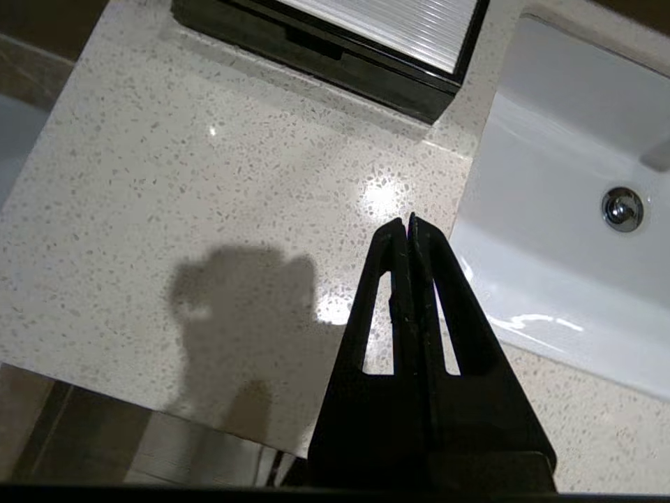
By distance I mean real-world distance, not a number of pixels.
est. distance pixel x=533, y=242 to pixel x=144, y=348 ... 43 cm
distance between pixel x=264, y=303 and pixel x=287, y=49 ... 19 cm
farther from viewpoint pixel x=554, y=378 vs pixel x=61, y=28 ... pixel x=61, y=28
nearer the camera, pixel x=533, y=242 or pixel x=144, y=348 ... pixel x=144, y=348
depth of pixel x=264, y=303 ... 35 cm
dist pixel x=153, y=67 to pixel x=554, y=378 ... 40 cm
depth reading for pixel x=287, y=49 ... 35 cm
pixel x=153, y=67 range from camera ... 36 cm
